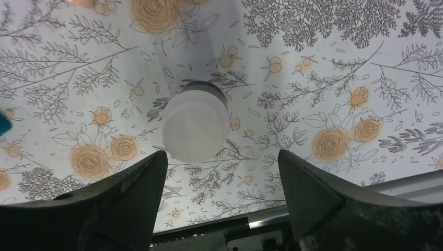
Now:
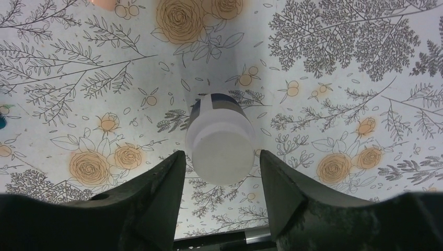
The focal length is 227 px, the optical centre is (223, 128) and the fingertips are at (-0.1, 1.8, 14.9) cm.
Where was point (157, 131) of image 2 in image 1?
[147, 120]
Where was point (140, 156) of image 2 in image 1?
[135, 146]
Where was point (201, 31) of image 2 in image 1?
[177, 18]
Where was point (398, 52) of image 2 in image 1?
[382, 14]
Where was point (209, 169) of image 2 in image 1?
[185, 152]
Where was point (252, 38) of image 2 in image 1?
[227, 19]
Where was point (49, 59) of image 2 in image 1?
[42, 62]
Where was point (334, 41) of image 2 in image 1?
[311, 11]
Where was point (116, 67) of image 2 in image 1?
[102, 62]
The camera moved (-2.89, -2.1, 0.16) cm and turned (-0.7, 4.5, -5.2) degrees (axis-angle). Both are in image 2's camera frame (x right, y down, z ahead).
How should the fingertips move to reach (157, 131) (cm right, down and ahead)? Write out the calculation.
Same point in image 1: (147, 120)
Lens distortion: small
Corrected for the turn = (147, 120) rotated by (0.7, -4.5, 5.2) degrees = (128, 109)
Parallax in x = 128 - 157 = -29 px
Pixels from centre = 128 - 223 = -95 px
Depth = (focal length · move right - pixels from centre · move ahead) / parallax = (227 · (-2.89) - (-95) · 0.16) / (-29) = (-656.03 - (-15.2)) / (-29) = -640.83 / (-29) = 22.1 cm
Right of the camera = (x - centre x) · depth / focal length = (157 - 223) · 22.1 / 227 = -6.4 cm
Down from the camera = (y - centre y) · depth / focal length = (131 - 128) · 22.1 / 227 = 0.3 cm
From the fingertips = (right, down, depth) - fingertips = (-6.4, 0.3, 22.1) - (-0.1, 1.8, 14.9) = (-6.3, -1.5, 7.2) cm
Between the fingers? no
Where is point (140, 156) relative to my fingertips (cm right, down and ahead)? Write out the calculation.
Same point in image 1: (135, 146)
Lens distortion: small
Corrected for the turn = (135, 146) rotated by (0.7, -4.5, 5.2) degrees = (113, 135)
Parallax in x = 113 - 140 = -27 px
Pixels from centre = 113 - 223 = -110 px
Depth = (focal length · move right - pixels from centre · move ahead) / parallax = (227 · (-2.89) - (-110) · 0.16) / (-27) = (-656.03 - (-17.6)) / (-27) = -638.43 / (-27) = 23.6 cm
Right of the camera = (x - centre x) · depth / focal length = (140 - 223) · 23.6 / 227 = -8.6 cm
Down from the camera = (y - centre y) · depth / focal length = (156 - 128) · 23.6 / 227 = 2.9 cm
From the fingertips = (right, down, depth) - fingertips = (-8.6, 2.9, 23.6) - (-0.1, 1.8, 14.9) = (-8.5, 1.1, 8.7) cm
Between the fingers? no
